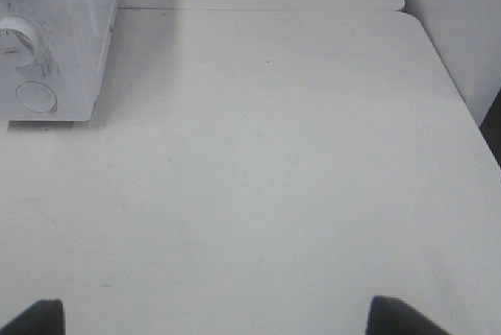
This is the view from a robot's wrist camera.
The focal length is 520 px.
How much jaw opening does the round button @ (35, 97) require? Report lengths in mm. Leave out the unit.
35
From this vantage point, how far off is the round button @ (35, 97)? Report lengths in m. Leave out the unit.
0.490
